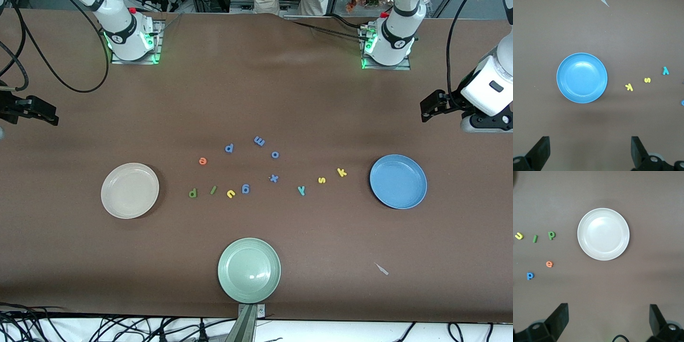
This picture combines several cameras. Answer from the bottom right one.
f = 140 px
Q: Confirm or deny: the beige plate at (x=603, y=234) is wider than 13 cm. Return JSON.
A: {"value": true}
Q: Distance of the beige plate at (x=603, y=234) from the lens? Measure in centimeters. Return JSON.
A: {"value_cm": 54.4}
